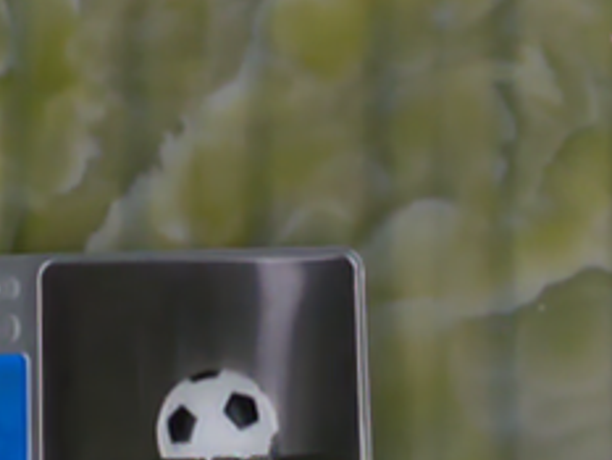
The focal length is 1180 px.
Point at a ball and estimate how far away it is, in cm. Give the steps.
Position in the image: (216, 421)
Opposite edges: (158, 415), (277, 415)
Span in pixels = 277 - 158 = 119 px
Physical span: about 3.5 cm
Depth = focal length * physical span / span in pixels = 1180 * 3.5 / 119 = 34.7 cm
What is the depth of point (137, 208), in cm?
39.7
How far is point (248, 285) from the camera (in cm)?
38.2
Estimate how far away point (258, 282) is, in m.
0.382
